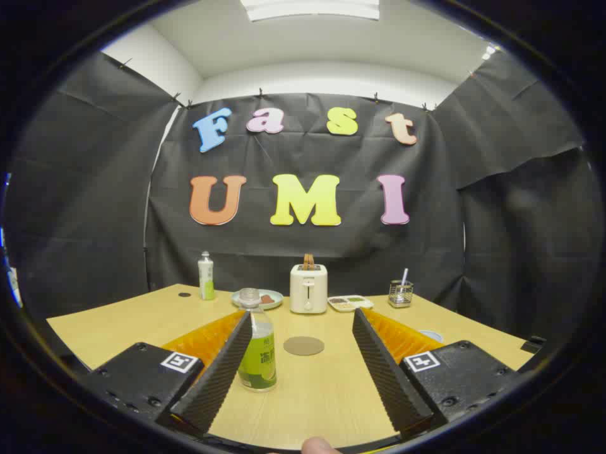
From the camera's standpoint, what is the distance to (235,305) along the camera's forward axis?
649mm

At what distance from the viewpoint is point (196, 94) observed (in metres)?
1.116

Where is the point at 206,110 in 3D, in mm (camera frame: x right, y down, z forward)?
(-664, -919, 1047)

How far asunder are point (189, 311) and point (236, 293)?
22.9 cm

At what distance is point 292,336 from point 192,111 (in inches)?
62.22

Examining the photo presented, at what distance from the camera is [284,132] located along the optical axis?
103.4cm

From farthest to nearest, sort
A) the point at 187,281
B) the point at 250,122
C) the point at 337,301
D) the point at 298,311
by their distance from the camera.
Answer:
the point at 250,122, the point at 187,281, the point at 337,301, the point at 298,311

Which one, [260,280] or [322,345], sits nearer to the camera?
[322,345]

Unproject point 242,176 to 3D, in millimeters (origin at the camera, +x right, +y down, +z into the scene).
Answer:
(-314, -301, 1000)

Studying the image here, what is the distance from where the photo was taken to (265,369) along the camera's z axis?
19.7 centimetres

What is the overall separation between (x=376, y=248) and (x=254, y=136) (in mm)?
956

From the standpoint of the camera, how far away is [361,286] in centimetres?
91.1

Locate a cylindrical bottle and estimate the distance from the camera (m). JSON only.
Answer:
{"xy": [257, 353], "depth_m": 0.194}

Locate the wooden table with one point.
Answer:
[110,333]

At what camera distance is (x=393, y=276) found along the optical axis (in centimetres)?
91.4

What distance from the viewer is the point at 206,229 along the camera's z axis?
3.060ft

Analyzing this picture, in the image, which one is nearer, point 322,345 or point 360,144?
point 322,345

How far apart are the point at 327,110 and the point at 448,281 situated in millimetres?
1348

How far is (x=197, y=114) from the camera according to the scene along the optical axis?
103.7cm
